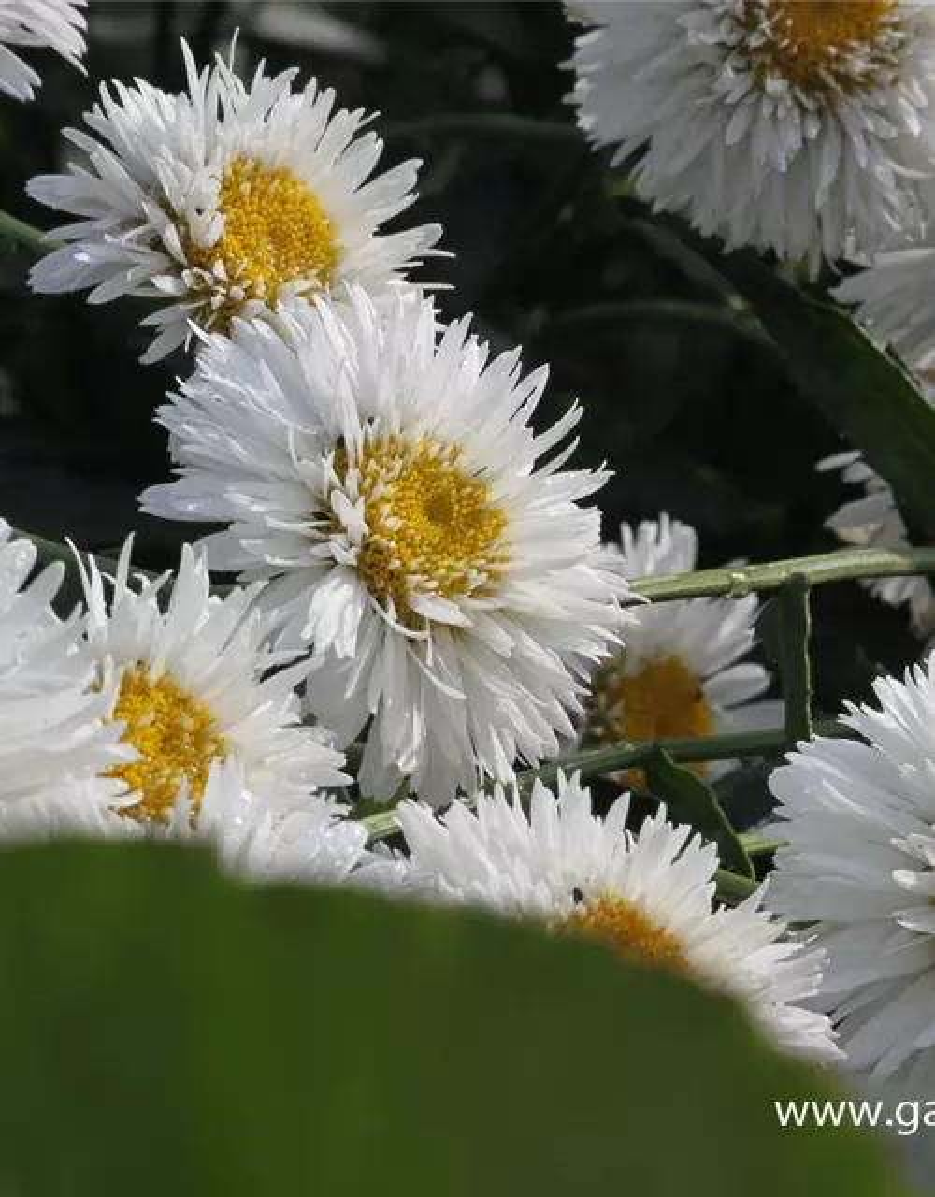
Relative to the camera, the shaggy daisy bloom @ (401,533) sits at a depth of 384 mm.
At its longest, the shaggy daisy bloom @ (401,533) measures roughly 74 mm.
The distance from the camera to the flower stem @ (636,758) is 400 mm.
